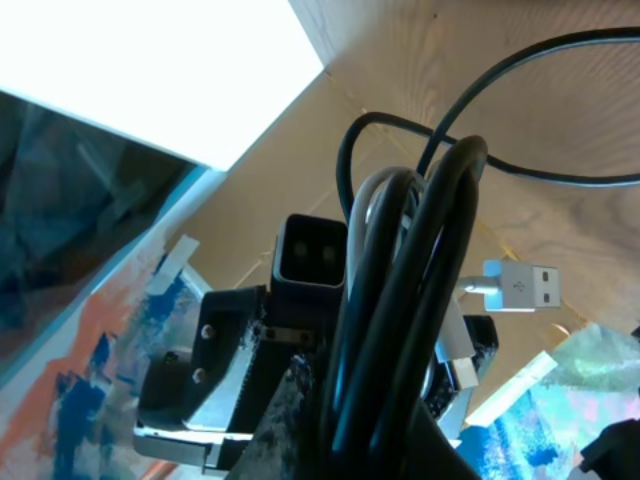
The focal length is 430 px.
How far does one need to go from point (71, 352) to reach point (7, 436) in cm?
29.6

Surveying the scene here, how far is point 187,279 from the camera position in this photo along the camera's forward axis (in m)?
1.097

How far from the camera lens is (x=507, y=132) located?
0.409 meters

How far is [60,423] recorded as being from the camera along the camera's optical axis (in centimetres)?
115.6

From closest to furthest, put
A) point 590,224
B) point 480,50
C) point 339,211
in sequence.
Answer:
point 480,50, point 590,224, point 339,211

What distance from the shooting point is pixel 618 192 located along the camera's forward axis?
1.066 feet

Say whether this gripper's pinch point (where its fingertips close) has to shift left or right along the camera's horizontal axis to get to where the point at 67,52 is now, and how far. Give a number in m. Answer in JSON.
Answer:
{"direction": "left", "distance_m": 0.324}

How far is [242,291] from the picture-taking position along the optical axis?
18.3 centimetres

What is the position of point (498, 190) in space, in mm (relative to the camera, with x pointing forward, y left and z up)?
(618, -257, 72)

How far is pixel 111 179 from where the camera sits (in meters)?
1.141

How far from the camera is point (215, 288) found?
1.081 metres

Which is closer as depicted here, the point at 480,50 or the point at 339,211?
the point at 480,50

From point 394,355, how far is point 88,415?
131.8 cm

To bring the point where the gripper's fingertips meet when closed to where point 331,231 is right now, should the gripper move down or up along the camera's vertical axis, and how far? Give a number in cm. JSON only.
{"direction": "up", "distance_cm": 4.0}

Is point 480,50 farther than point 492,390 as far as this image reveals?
No

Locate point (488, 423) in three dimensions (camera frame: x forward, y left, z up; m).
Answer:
(0.962, -0.379, -0.412)

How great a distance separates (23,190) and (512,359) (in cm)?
132.3

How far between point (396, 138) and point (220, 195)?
0.450 metres

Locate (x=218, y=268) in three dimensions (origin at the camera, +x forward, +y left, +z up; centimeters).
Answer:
(108.1, 25.3, -7.1)

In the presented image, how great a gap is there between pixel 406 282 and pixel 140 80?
71.4 centimetres

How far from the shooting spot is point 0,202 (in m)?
1.195

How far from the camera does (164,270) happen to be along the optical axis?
111.0 cm

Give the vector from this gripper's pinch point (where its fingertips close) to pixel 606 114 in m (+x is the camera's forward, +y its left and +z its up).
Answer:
(0.162, -0.172, 0.111)

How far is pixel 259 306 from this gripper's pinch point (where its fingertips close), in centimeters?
7.1

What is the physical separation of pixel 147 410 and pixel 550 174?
0.388 m

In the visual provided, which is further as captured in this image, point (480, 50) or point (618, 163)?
point (480, 50)

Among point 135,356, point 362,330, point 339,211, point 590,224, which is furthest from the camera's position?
point 135,356
